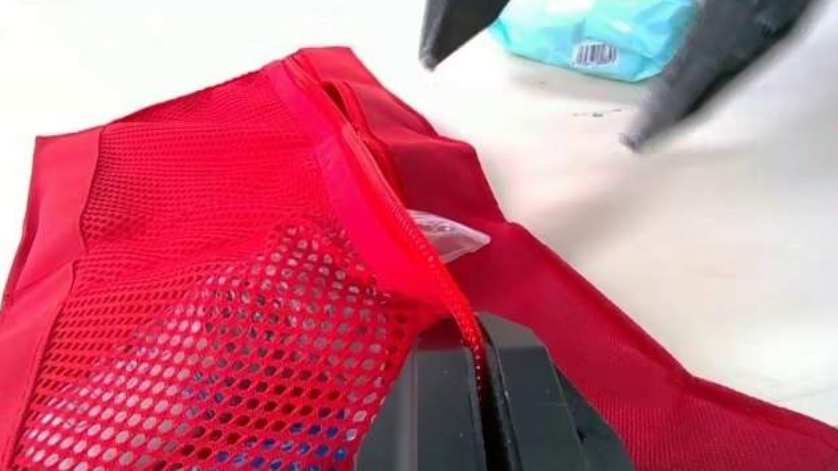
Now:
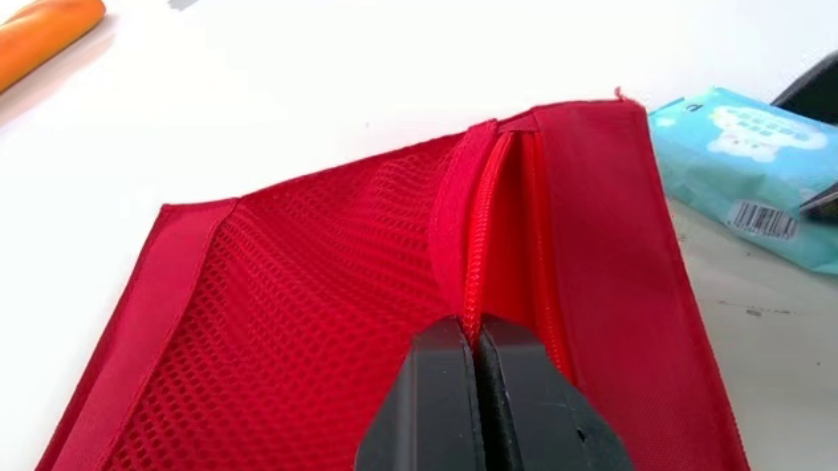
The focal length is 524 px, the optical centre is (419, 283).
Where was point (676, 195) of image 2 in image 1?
[535, 57]
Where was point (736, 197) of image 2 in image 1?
[573, 42]
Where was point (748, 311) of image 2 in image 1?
[594, 115]
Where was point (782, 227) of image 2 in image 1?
[608, 54]
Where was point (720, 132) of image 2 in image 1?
[554, 0]
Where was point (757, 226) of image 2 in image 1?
[591, 59]
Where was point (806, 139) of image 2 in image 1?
out of view
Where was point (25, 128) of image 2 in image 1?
out of view
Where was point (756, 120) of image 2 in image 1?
out of view
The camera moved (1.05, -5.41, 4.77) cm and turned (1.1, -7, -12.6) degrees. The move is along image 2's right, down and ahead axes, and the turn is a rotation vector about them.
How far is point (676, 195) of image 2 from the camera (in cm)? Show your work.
Same point in image 1: (535, 57)
Lens distortion: small
With the camera's turn undone = (535, 57) rotated by (-1.1, 7, 12.6) degrees = (651, 99)
Disparity in y = 99 − 195 = -96 px
Pixels from centre = 99 − 283 = -184 px
Depth = (focal length × move down − pixels from centre × move ahead) / disparity = (524 × (-5.41) − (-184) × 4.77) / (-96) = (-2834.84 − (-877.68)) / (-96) = -1957.16 / (-96) = 20.4 cm
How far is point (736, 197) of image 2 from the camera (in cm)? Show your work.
Same point in image 1: (573, 42)
Lens distortion: small
With the camera's turn undone = (573, 42) rotated by (-1.1, 7, 12.6) degrees = (694, 90)
Disparity in y = 90 − 197 = -107 px
Pixels from centre = 90 − 283 = -193 px
Depth = (focal length × move down − pixels from centre × move ahead) / disparity = (524 × (-5.41) − (-193) × 4.77) / (-107) = (-2834.84 − (-920.61)) / (-107) = -1914.23 / (-107) = 17.9 cm
